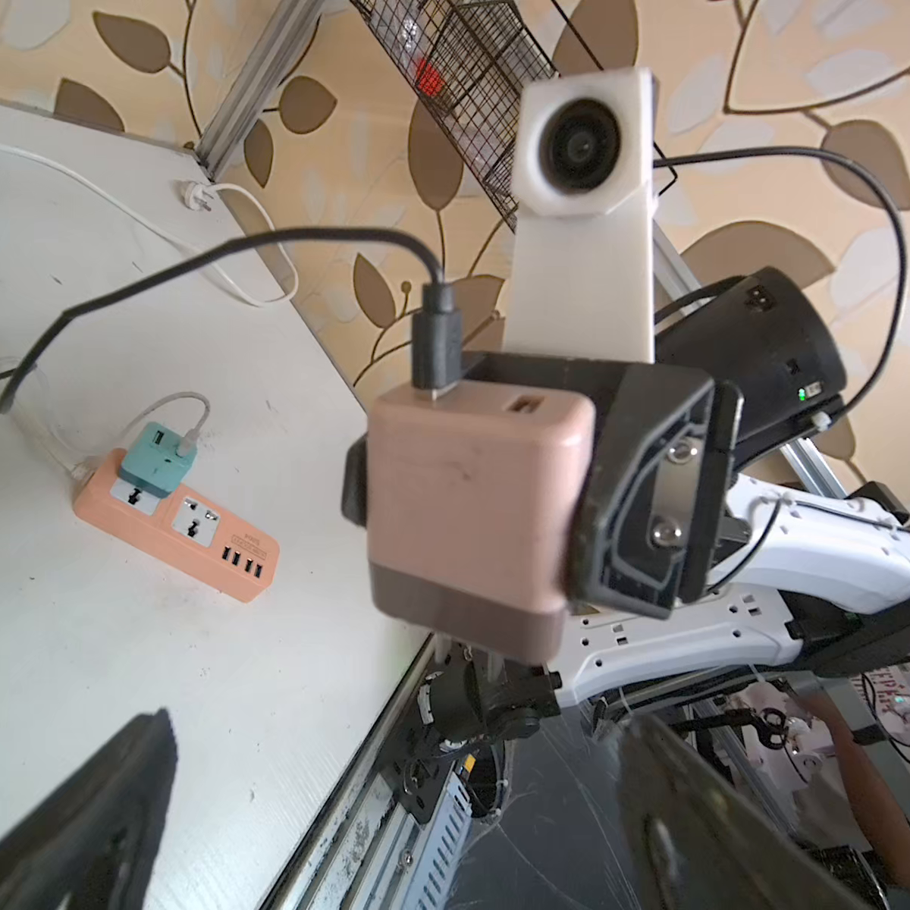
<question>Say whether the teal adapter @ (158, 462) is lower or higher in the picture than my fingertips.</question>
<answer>Higher.</answer>
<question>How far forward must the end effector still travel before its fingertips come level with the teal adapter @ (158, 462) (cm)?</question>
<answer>About 26.6 cm.</answer>
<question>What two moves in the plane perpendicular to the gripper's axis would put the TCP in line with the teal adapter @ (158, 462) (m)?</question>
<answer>0.173 m left, 0.085 m down.</answer>
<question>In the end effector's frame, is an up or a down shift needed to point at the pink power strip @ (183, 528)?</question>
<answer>Down.</answer>
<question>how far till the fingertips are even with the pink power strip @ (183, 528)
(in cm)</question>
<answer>About 27.0 cm.</answer>
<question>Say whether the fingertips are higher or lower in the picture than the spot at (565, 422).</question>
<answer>Lower.</answer>
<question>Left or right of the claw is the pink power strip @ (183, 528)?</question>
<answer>Left.</answer>
